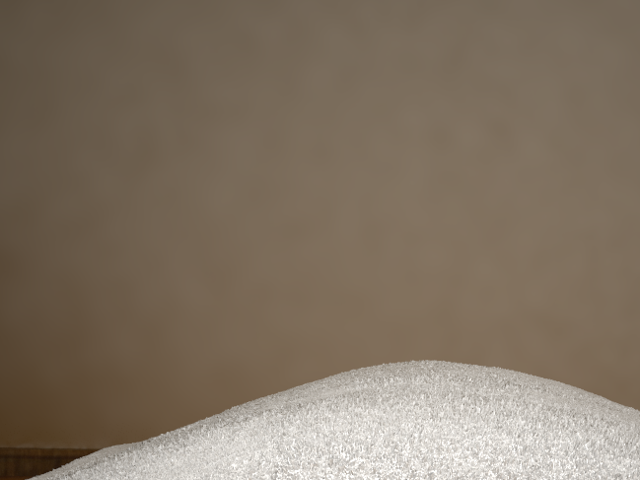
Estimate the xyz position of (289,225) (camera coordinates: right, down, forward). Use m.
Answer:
(-0.11, -0.05, 3.17)

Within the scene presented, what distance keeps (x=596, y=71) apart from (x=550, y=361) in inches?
41.2

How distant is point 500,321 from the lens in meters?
3.03

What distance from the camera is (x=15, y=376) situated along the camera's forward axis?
3.26 meters

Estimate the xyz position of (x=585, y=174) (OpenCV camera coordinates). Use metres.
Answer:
(0.94, -0.23, 3.03)

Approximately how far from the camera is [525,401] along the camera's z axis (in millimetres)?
475

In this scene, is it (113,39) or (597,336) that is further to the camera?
(113,39)

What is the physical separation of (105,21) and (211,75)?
0.48 m

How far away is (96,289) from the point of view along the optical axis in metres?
3.25

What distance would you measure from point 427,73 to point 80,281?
148 cm

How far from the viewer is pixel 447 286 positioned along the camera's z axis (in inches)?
121

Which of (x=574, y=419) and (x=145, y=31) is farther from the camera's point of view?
(x=145, y=31)

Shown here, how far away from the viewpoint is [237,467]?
391mm

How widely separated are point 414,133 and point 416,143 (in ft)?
0.12

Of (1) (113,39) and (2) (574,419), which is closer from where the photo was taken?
(2) (574,419)

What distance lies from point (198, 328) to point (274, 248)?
0.40 m

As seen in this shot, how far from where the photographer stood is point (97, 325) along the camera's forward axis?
3.24 metres

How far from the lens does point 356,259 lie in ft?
10.2

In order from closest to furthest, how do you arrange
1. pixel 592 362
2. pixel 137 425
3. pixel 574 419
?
1. pixel 574 419
2. pixel 592 362
3. pixel 137 425

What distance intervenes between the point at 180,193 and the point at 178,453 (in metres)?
2.87

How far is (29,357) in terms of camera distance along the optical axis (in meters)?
3.26

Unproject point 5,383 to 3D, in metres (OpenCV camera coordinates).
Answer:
(-1.14, 0.52, 3.27)

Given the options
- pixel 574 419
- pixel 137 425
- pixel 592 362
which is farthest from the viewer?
pixel 137 425
